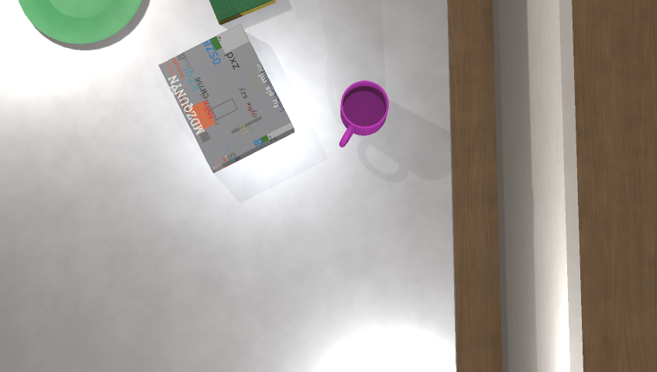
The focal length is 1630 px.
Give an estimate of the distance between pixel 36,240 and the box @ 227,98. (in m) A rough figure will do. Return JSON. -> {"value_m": 0.4}
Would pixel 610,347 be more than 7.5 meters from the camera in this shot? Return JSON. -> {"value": false}
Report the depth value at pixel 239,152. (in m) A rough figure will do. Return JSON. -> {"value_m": 2.7}
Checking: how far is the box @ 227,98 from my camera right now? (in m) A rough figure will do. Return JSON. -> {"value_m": 2.7}
